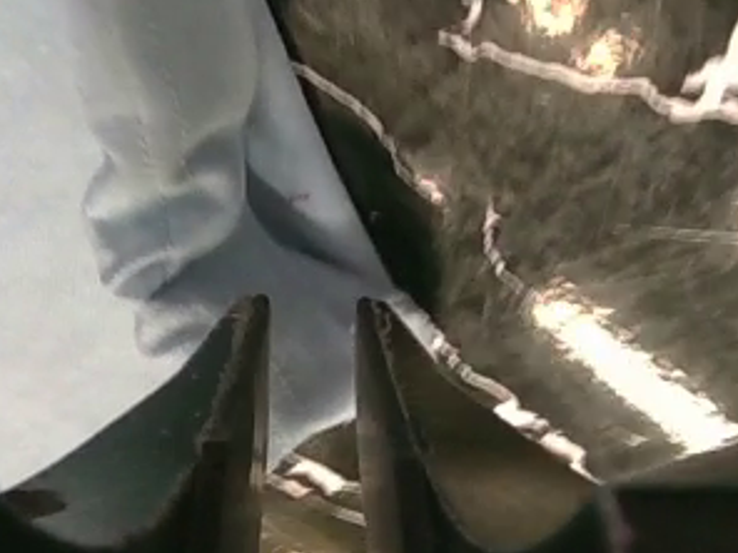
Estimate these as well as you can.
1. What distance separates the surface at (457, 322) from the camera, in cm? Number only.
21.4
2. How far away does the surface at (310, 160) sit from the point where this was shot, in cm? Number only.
18.2
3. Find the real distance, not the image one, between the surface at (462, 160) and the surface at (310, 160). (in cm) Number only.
2.8
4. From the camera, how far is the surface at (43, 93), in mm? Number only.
185
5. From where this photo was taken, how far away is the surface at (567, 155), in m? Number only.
0.174
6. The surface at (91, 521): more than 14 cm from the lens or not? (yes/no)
No.
